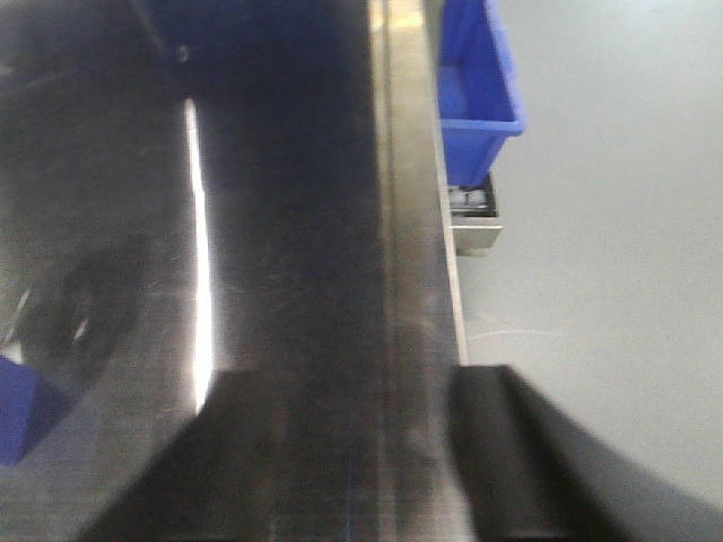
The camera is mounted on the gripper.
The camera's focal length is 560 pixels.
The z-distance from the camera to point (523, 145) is 1235 mm.
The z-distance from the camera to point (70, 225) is 309 mm.
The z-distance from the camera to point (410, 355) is 260 mm.
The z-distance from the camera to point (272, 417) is 99 mm.
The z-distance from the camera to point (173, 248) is 297 mm.
